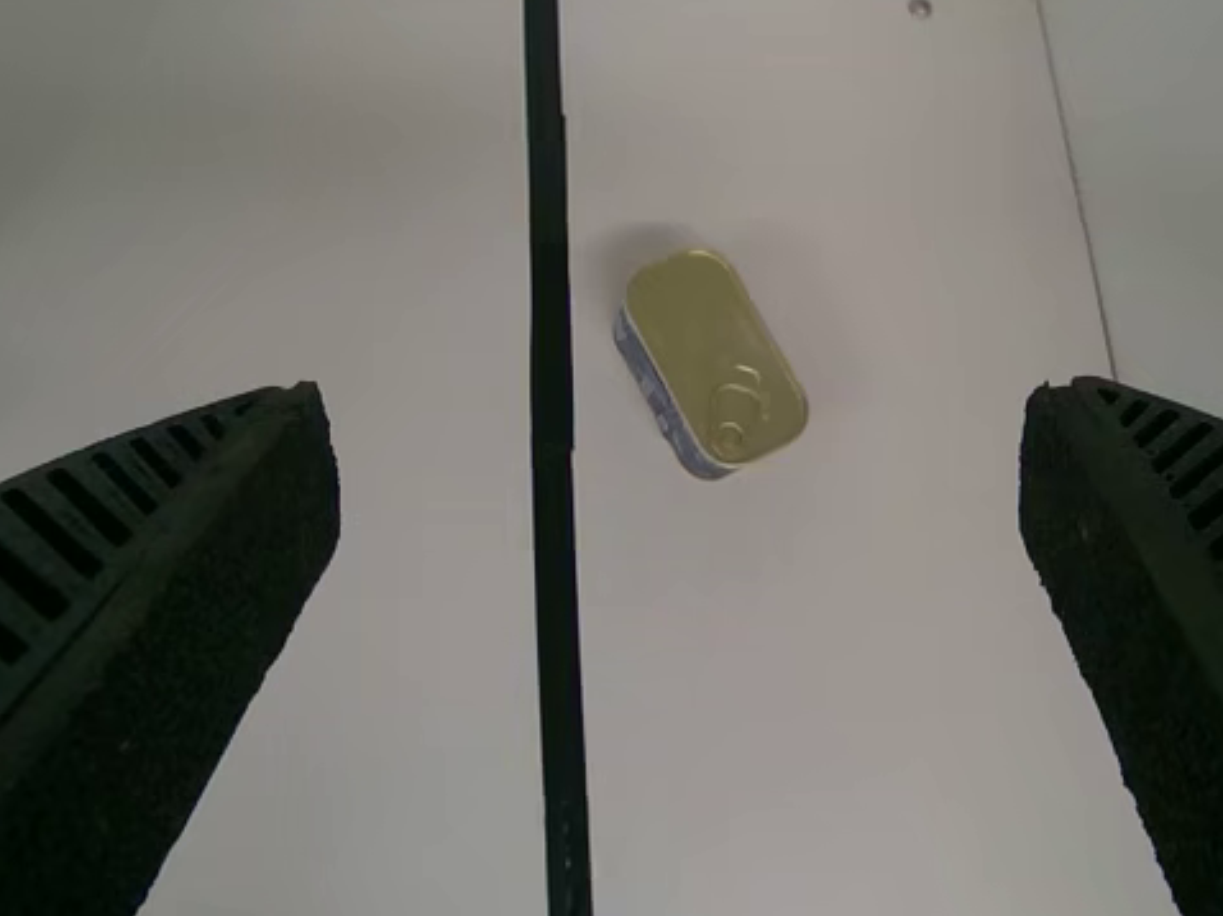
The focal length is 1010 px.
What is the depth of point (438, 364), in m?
0.462
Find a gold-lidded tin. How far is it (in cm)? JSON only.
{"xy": [712, 372], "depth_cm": 44.8}
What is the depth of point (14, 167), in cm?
43.8
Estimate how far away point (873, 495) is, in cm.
50.1
